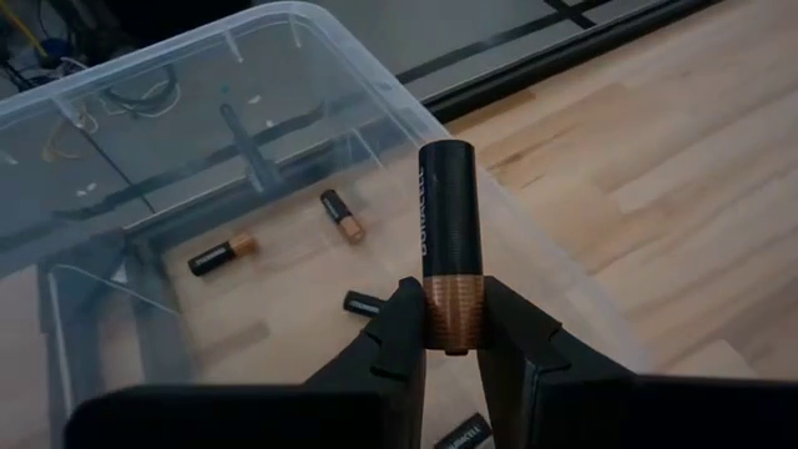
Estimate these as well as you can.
> Given the location of the black-and-copper battery at [339, 212], what camera-frame translation (left/right, up/down, forward/back) would bring the small copper-and-black cylindrical battery at [447, 164] to it?
(a) right 5.8 cm, down 0.4 cm, forward 20.9 cm
(b) left 5.8 cm, down 0.4 cm, forward 20.9 cm
b
> Estimate the width of the small copper-and-black cylindrical battery at [447, 164]: is it above 3 cm?
(a) No
(b) Yes
a
> For moving the small copper-and-black cylindrical battery at [447, 164] to the small dark battery at [362, 304], state the direction in the image: up or down.
(a) up
(b) down
b
> Does sliding the small copper-and-black cylindrical battery at [447, 164] across to the small dark battery at [362, 304] bring it closer to the camera or take it farther from the camera?
(a) farther
(b) closer
a
